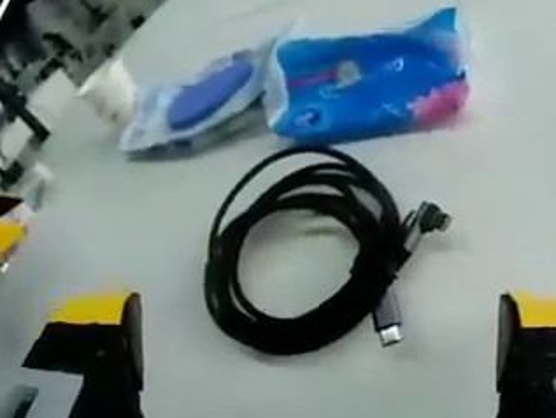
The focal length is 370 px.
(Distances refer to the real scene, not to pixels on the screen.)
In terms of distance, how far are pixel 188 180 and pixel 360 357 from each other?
0.20 metres

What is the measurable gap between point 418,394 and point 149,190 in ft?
0.89

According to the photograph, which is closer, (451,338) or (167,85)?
(451,338)

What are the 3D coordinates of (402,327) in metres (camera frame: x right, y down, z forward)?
(0.049, 0.051, 0.143)

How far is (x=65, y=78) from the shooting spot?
1.90 m

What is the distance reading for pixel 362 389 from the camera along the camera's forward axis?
0.14 meters

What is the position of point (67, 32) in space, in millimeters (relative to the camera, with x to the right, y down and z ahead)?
(-3009, -2249, 4131)

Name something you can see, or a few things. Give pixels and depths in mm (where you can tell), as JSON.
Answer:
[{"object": "coiled black cable", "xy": [309, 253]}, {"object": "blue packet", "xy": [370, 83], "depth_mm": 221}]

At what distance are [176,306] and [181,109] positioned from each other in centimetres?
20.4

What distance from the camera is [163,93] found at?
1.307 ft

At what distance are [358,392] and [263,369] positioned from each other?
0.05 meters

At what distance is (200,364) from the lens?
18.6 cm

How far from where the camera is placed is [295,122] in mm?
241

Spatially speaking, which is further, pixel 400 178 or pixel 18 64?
pixel 18 64

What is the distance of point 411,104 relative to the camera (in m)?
0.19

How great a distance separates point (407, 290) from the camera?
150 mm

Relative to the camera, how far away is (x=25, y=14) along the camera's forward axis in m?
3.75

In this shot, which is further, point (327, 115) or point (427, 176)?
point (327, 115)
